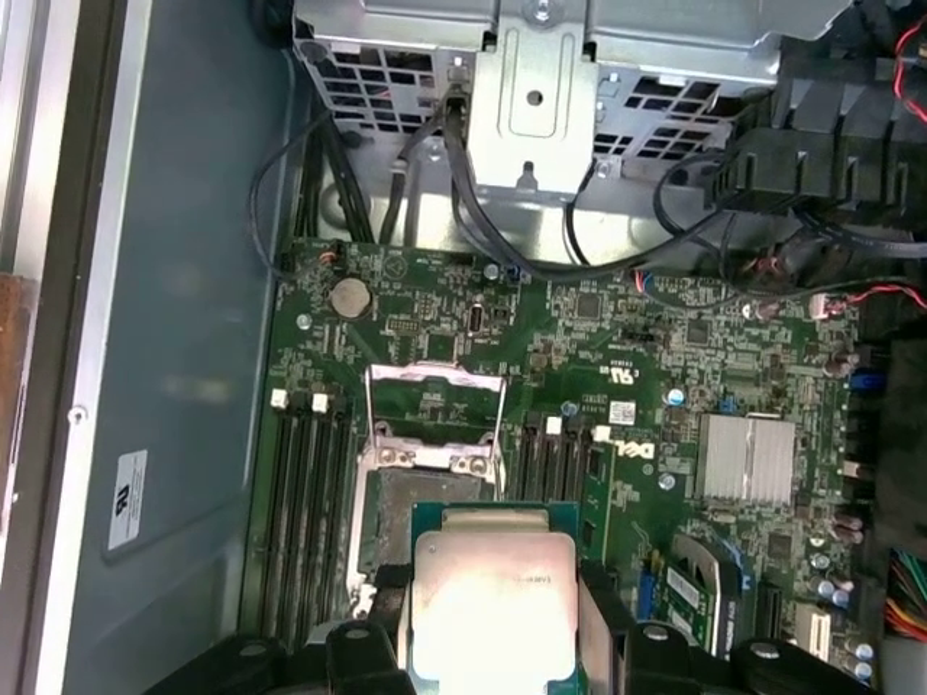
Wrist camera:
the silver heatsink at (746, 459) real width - 4.5 cm
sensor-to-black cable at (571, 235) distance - 30.4 cm
